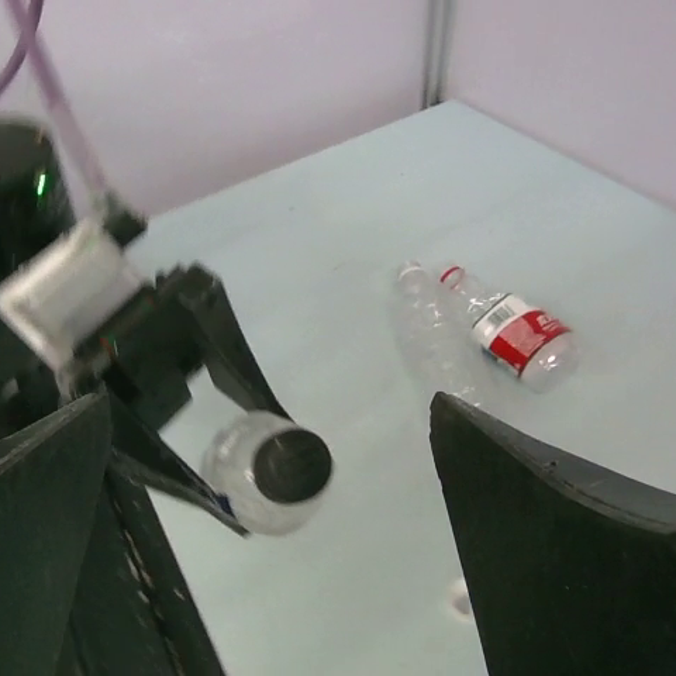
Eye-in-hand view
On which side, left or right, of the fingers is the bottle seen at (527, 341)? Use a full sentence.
Relative to the gripper, the bottle seen at (527, 341) is on the right.

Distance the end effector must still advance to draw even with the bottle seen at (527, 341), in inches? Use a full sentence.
Depth-wise, along the approach, the bottle seen at (527, 341) lies in front of the fingers by 9.3 inches.

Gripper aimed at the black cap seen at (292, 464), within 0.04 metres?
no

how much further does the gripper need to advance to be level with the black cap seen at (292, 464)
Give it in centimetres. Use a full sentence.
Ignoring sideways offset, the black cap seen at (292, 464) is ahead of the fingertips along the gripper's axis by 1.7 centimetres.

